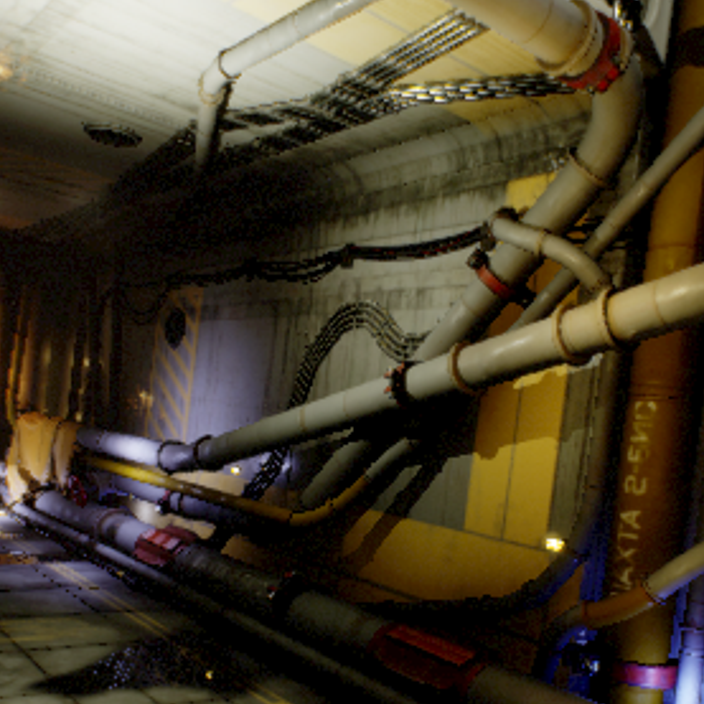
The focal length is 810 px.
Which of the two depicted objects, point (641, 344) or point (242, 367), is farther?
point (242, 367)

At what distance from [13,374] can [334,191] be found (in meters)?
11.7

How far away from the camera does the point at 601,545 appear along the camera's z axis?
351 inches

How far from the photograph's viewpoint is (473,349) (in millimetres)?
8971

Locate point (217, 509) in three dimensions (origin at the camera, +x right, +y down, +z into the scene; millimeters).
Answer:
(-2307, 2762, 13788)

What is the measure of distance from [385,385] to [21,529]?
449 inches

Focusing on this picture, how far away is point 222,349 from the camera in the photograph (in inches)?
628

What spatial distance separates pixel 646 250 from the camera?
9326 millimetres

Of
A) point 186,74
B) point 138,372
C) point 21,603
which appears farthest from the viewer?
point 138,372

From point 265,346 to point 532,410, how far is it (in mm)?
6289

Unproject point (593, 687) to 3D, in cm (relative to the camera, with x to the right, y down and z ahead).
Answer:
(254, 354, 811)

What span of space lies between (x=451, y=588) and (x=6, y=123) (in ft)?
32.3

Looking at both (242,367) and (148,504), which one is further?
(148,504)

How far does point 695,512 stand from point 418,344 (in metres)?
4.43

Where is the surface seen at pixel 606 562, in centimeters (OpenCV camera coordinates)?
(269, 226, 833)

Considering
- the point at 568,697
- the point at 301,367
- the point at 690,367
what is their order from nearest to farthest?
the point at 568,697 → the point at 690,367 → the point at 301,367

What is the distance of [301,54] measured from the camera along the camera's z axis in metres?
9.55

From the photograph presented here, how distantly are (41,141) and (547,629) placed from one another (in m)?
11.1

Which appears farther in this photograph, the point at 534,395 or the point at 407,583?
the point at 407,583

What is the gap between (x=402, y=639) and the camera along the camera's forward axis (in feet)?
29.7

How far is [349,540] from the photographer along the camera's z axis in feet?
39.4

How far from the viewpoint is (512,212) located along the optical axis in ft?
33.4

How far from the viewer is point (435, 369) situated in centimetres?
935
